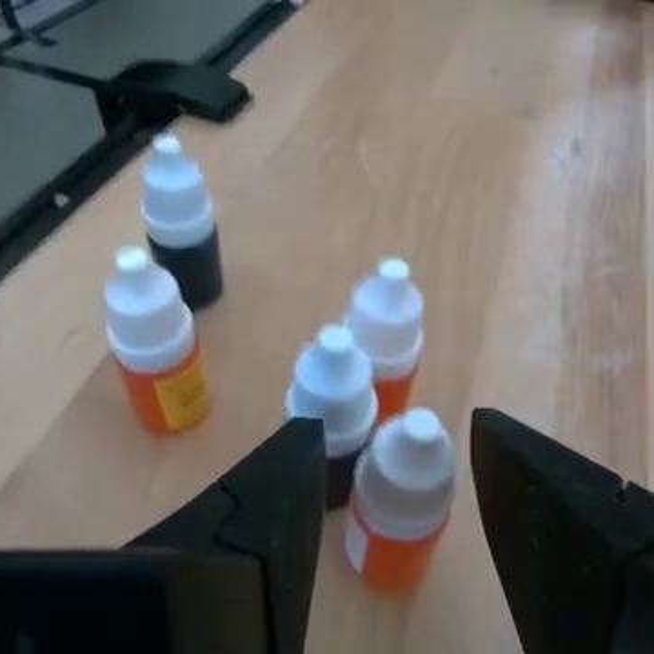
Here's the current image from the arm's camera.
If the wrist rolled 180 degrees so the camera is upside down, would the small orange bottle at (402,489) show up to the right or left of the white cap at (177,198)?
Answer: Left.
Which way, right or left in the camera view, would the small orange bottle at (402,489) need to slide to close the horizontal gap with the white cap at (177,198)?
Answer: Left.
By the rule that equal-sized things look smaller with distance, which of two equal-sized objects at these positions would seem smallest, the white cap at (177,198) or the small orange bottle at (402,489)?
Answer: The white cap.
